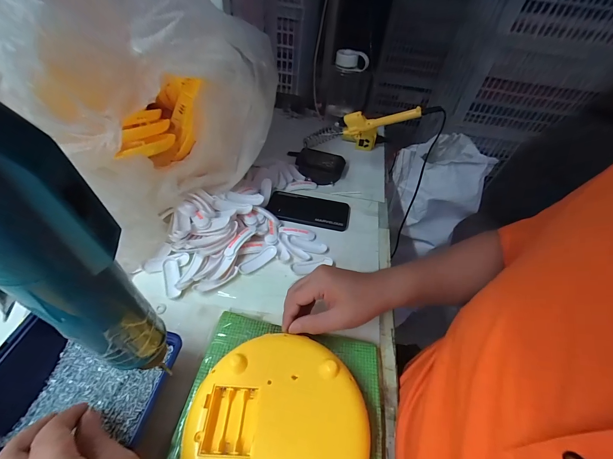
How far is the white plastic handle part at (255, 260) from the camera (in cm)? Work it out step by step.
Edges: (240, 272), (276, 248)
Physical span parallel to the image plane ≈ 7.3 cm
Span in the image = √((276 − 240)² + (272 − 248)²) = 43 px
Focal length ≈ 270 px
Distance = focal length × physical span ÷ span in the image = 270 × 7.3 ÷ 43 = 45.8 cm
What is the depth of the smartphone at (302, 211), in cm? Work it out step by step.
Edges: (267, 203), (348, 218)
Physical span parallel to the image plane ≈ 16.5 cm
Span in the image = √((348 − 267)² + (218 − 203)²) = 82 px
Distance = focal length × physical span ÷ span in the image = 270 × 16.5 ÷ 82 = 54.3 cm
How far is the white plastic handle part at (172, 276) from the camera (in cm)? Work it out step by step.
Edges: (170, 257), (174, 299)
Physical span parallel to the image plane ≈ 6.5 cm
Span in the image = √((174 − 170)² + (299 − 257)²) = 42 px
Distance = focal length × physical span ÷ span in the image = 270 × 6.5 ÷ 42 = 41.8 cm
